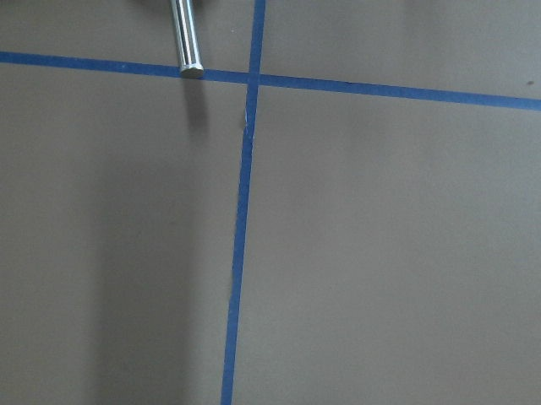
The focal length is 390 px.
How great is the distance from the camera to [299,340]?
36.3cm

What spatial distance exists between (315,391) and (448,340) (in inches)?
5.26

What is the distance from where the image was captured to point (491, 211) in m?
0.367

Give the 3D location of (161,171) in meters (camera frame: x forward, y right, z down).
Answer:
(0.357, -0.101, -0.027)

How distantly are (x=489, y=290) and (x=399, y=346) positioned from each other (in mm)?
100

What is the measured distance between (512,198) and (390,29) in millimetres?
195

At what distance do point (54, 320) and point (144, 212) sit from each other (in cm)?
12.8

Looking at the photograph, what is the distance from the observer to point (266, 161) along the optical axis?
359 millimetres

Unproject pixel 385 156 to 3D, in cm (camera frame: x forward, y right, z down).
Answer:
(36.3, 10.5, -4.2)

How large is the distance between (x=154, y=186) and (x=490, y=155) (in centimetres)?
31.4

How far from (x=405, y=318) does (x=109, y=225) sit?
28.7 cm

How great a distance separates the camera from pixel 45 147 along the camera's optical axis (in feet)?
1.157

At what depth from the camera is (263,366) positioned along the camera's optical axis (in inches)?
14.26

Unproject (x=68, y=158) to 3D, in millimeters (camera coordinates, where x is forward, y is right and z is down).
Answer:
(353, -184, -39)

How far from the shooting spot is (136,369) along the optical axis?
35.8 cm

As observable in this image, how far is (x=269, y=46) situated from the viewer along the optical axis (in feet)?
1.174

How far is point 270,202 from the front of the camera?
1.182 feet

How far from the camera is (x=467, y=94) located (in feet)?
1.198
